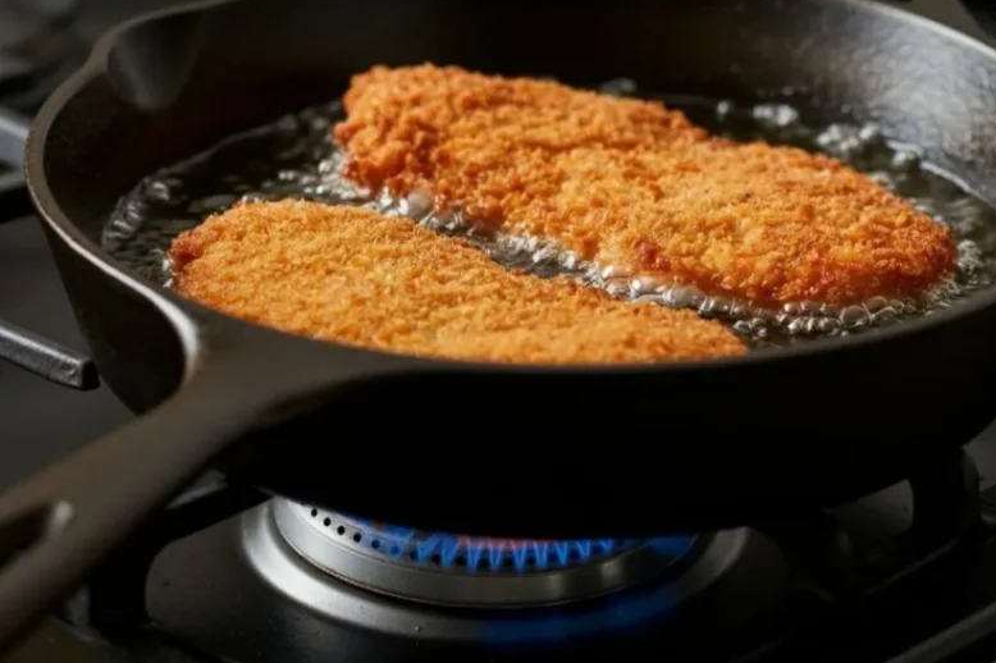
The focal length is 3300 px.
[request] how long is the thing, the gas burner @ (476, 576)
Reply in plain English.
[reply] The maximum extent of the gas burner @ (476, 576) is roughly 0.12 metres.
[request] Longest side of the burner cap @ (471, 562) — how long? Reply in plain English.
[reply] Measured end to end, the burner cap @ (471, 562) is approximately 0.10 metres.
[request] Camera distance of the gas burner @ (476, 576)? Reply in plain English.
[reply] The distance from the camera to the gas burner @ (476, 576) is 0.81 metres.
